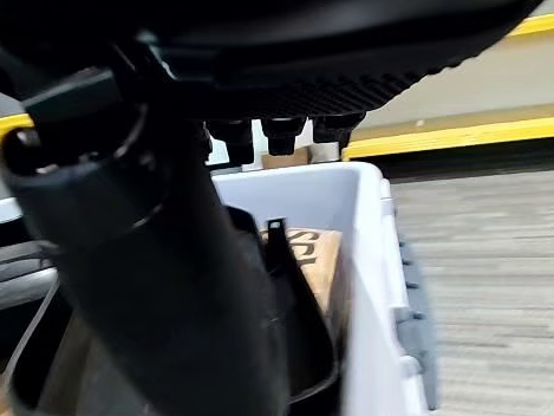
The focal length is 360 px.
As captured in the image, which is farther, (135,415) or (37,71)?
(135,415)

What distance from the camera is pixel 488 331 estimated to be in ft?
2.514

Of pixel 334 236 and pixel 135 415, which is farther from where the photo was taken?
pixel 334 236

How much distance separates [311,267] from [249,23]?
0.244 metres

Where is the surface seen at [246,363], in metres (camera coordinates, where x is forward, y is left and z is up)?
(0.067, 0.006, -0.030)

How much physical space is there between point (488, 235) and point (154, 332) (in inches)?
49.79

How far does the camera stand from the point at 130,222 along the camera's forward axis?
0.163 feet

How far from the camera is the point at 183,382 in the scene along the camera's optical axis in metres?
0.063

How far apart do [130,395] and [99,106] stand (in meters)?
0.131

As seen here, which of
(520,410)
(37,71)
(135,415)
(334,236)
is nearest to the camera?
(37,71)

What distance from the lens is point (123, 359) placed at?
0.061m

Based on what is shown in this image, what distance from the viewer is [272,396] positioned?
74 mm

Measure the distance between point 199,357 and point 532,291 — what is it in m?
1.016

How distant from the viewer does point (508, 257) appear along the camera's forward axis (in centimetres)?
101.4

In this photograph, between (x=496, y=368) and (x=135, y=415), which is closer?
(x=135, y=415)

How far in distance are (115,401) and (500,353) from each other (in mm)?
785

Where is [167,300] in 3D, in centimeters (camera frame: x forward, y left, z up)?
(5.5, 1.8, -1.5)

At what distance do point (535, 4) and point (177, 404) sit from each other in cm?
8.6

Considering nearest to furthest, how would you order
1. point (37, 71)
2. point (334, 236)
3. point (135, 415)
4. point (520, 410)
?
point (37, 71)
point (135, 415)
point (334, 236)
point (520, 410)

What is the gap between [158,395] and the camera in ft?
0.211

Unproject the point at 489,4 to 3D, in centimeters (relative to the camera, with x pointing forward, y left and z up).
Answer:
(5.0, -2.7, 2.6)

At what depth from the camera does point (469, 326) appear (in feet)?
2.578

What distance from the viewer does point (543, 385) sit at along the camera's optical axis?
623 mm
